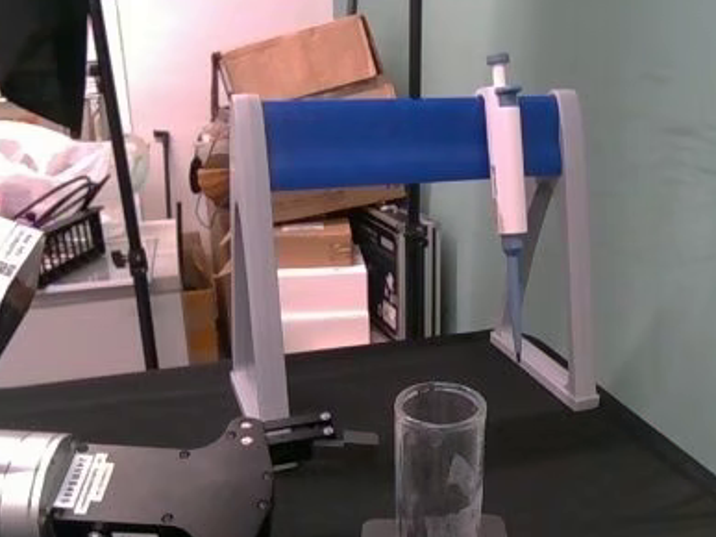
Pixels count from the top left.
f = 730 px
### Give me the direct distance from the point at (97,130) to the test tube at (441,474). I need it in inches. Return JSON.
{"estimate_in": 68.1}

### The point at (700,367) to the point at (374,302), how far (inches)? Return JSON.
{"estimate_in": 41.3}

### Estimate depth: the point at (374,302). I need it in inches. Return JSON.
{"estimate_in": 75.6}

